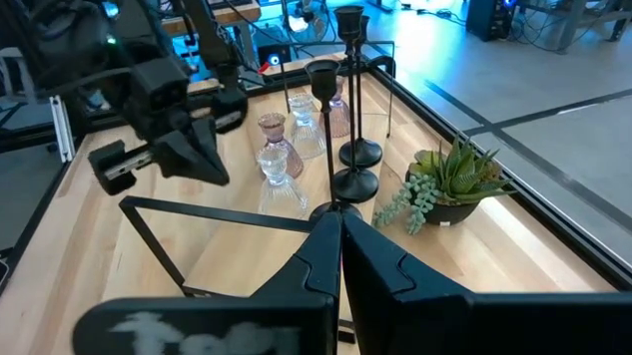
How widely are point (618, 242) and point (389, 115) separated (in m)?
1.356

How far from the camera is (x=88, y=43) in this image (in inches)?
12.37

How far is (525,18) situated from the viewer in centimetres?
326.8

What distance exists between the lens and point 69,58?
1.025 feet

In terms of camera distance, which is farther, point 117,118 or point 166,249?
point 117,118

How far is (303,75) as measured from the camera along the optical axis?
86.8 centimetres

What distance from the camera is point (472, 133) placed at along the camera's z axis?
6.766 feet

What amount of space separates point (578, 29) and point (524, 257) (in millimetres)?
3629

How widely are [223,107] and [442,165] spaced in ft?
0.920

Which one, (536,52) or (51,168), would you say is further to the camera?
(536,52)

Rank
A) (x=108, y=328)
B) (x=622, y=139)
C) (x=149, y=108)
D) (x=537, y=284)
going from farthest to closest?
(x=622, y=139), (x=537, y=284), (x=149, y=108), (x=108, y=328)

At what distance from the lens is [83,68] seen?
322 millimetres

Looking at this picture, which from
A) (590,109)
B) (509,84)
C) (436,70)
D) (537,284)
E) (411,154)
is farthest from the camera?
(436,70)

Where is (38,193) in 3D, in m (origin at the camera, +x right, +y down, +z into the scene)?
(-0.531, 0.032, 0.612)

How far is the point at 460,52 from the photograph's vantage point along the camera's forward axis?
307.0cm

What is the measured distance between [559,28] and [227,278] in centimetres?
383.8

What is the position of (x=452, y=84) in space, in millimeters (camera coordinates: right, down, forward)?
(1091, -745, 2588)

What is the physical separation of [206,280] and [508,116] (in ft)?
7.672

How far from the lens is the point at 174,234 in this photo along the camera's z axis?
0.488 meters

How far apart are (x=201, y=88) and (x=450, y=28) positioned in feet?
11.773

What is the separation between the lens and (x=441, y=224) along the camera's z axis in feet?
1.442

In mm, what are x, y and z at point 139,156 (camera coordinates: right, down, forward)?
(-185, -22, 338)

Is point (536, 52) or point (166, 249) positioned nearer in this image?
point (166, 249)
